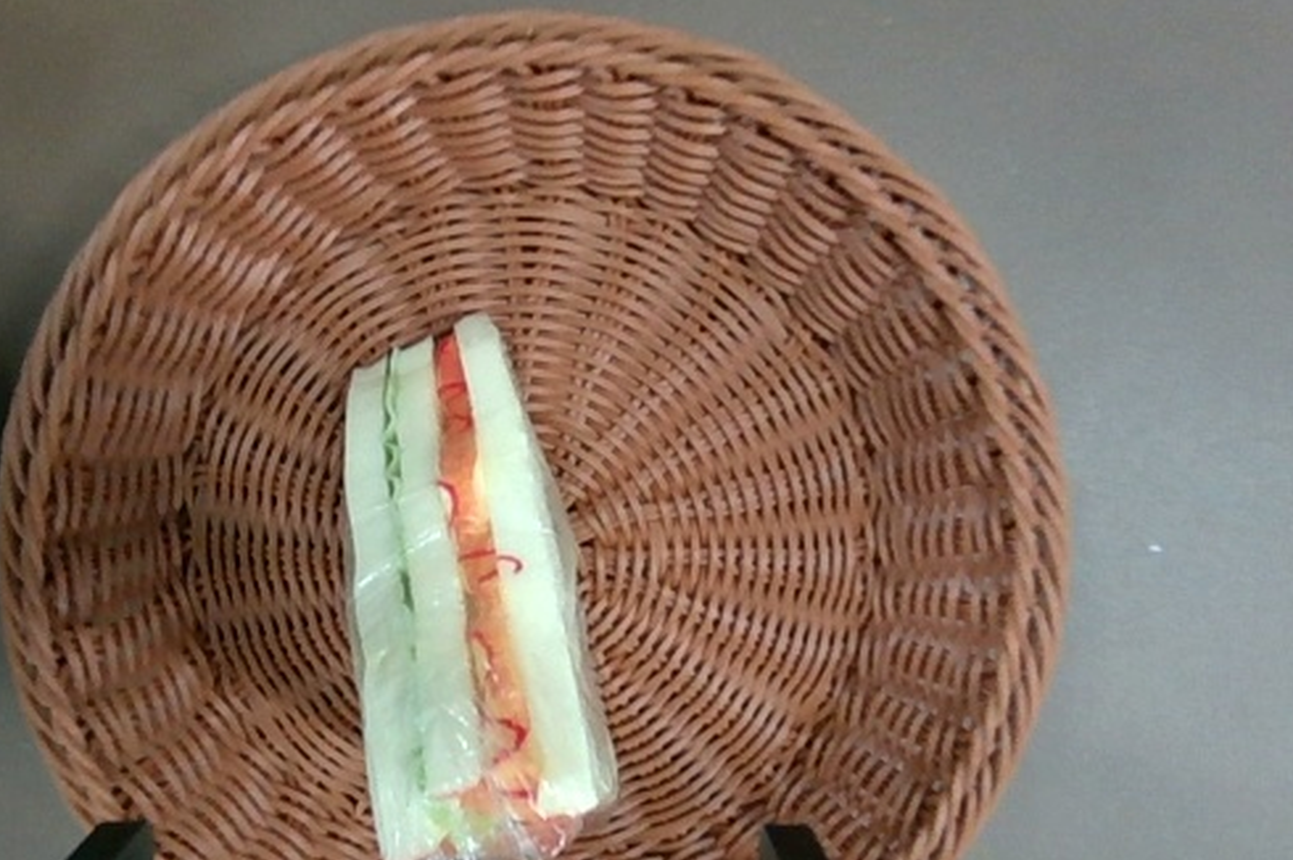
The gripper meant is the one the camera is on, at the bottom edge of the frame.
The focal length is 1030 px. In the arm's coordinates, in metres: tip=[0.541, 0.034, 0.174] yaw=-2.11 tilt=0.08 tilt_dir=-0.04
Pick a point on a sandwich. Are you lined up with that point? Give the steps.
Sandwich: at (468, 613)
Going straight down, the gripper lands at: (491, 729)
Error right in the image: about -0.007 m
Error up in the image: about 0.021 m
Image right, in the arm's axes = (cos(yaw), sin(yaw)) = (cos(-2.11), sin(-2.11)) = (-0.513, -0.858)
Image up, in the arm's axes = (-sin(yaw), cos(yaw)) = (0.858, -0.513)
Move = error right * image right + error up * image up = -0.007 * (-0.513, -0.858) + 0.021 * (0.858, -0.513) = (0.022, -0.005) m
New position = tip + move = (0.541, 0.034) + (0.022, -0.005) = (0.563, 0.029) m
Length of the move = sqrt(0.022^2 + (-0.005)^2) = 0.023 m
Lined up (within 0.02 m)? 0.023 >= 0.02, so no
